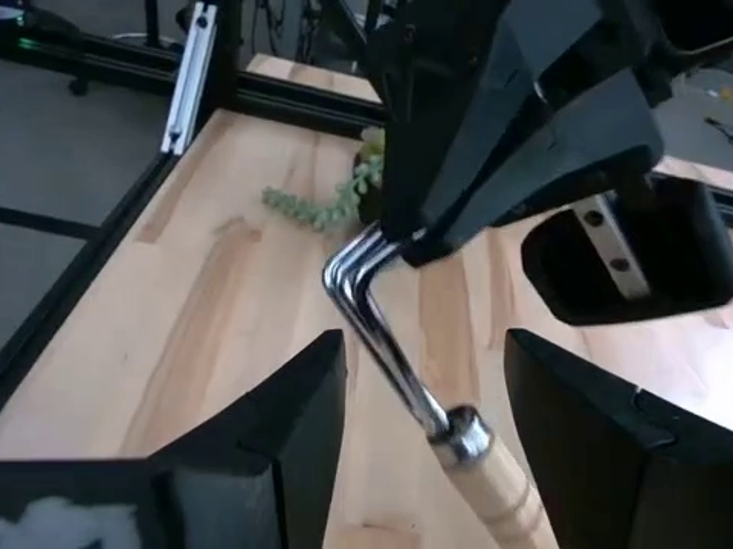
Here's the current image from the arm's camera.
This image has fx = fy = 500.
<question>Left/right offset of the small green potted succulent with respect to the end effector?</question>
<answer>Left 3.6 cm.</answer>
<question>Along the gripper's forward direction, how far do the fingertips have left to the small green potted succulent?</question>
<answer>31.1 cm.</answer>
